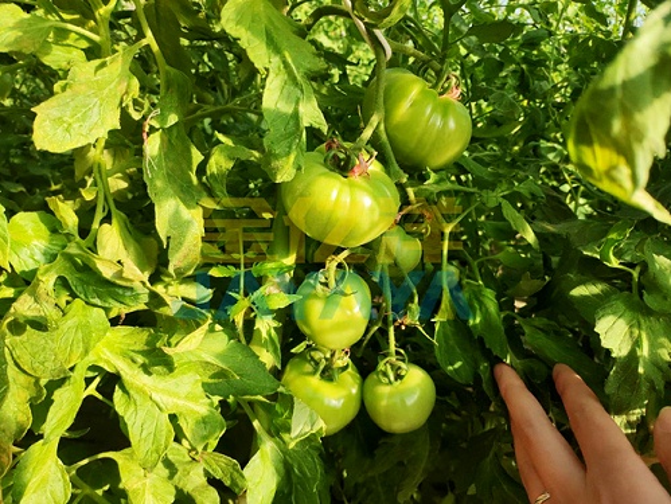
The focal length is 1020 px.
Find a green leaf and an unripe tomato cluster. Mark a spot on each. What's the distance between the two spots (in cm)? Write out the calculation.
Green leaf: pixel (176, 196), depth ≈ 61.8 cm
Unripe tomato cluster: pixel (396, 252), depth ≈ 68.5 cm
Difference in the image plane ≈ 14.1 cm
Depth difference = 68.5 - 61.8 = 6.7 cm
Total distance = √(difference in the image plane² + depth difference²) = √(14.1² + 6.7²) = 15.6 cm
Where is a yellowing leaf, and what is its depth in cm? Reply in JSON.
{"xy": [85, 104], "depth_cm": 58.8}
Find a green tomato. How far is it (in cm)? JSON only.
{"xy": [340, 202], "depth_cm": 60.8}
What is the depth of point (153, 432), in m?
0.59
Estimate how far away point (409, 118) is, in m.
0.66
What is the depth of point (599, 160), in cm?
35.0
